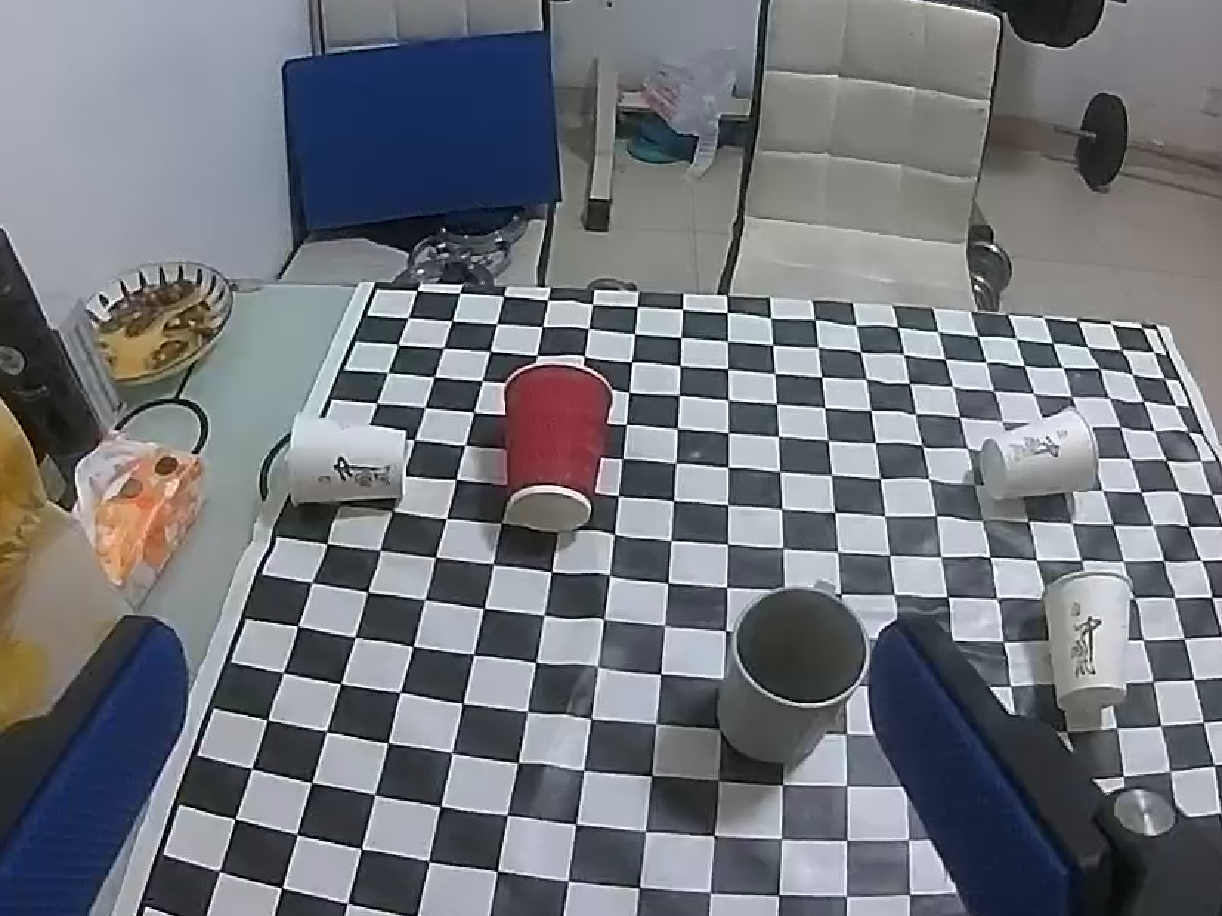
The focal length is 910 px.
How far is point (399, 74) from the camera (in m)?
1.433
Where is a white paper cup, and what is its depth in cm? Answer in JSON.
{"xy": [345, 463], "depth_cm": 69.6}
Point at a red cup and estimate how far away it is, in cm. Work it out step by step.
Pixel: (556, 443)
Endpoints: (543, 532), (561, 362)
Size in pixels = √((561 - 543)² + (532 - 362)²) = 171 px
Physical size ≈ 13.4 cm
Distance = focal length × physical size / size in pixels = 910 × 13.4 / 171 = 71.3 cm
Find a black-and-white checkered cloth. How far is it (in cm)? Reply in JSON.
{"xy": [665, 912], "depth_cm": 48.4}
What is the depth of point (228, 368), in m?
0.865
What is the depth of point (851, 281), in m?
1.407
